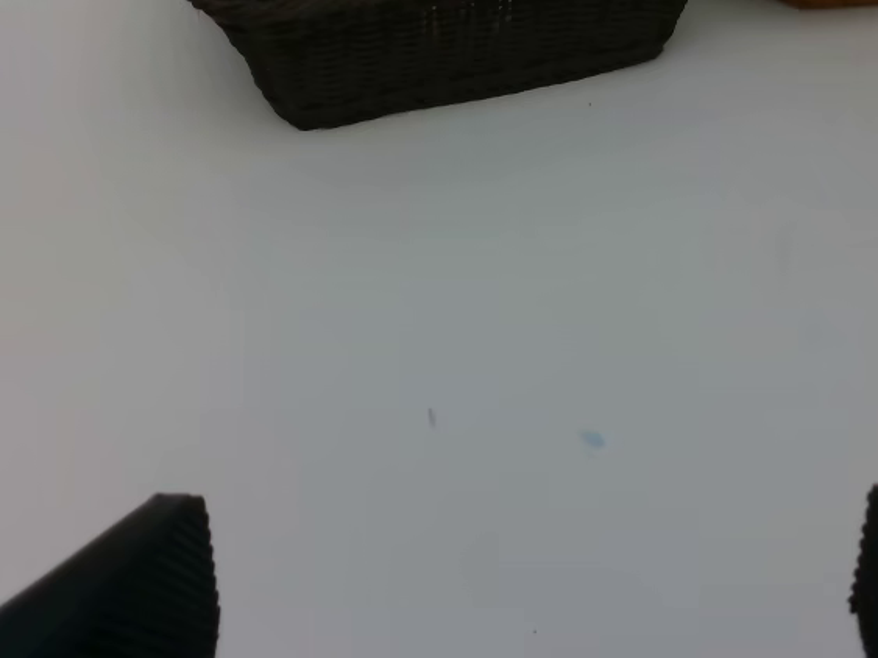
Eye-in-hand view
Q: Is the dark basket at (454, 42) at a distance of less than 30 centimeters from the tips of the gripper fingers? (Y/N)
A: N
